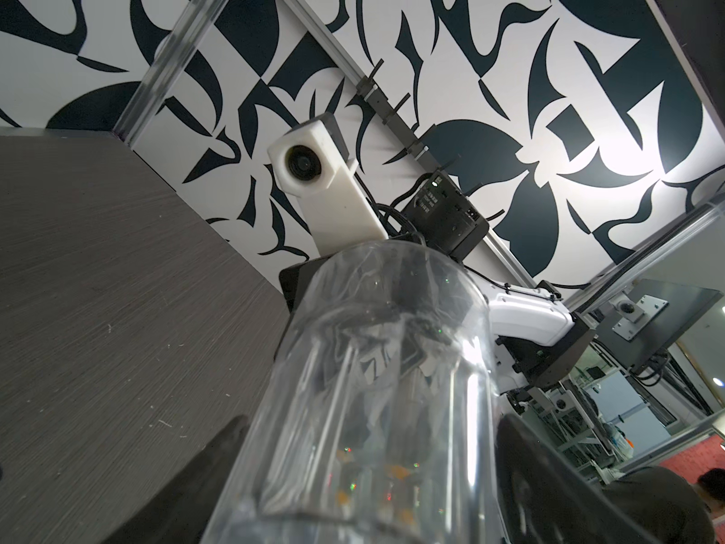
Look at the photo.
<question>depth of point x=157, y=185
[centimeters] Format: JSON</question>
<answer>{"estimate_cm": 66.6}</answer>
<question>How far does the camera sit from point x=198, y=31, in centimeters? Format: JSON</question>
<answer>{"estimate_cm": 63.6}</answer>
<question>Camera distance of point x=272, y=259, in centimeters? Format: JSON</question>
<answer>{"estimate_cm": 81.6}</answer>
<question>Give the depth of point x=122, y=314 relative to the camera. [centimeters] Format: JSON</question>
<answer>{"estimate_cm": 43.3}</answer>
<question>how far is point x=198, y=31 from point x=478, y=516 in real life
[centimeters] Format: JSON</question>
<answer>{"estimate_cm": 86.0}</answer>
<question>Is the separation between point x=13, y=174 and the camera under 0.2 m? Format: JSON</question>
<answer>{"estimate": false}</answer>
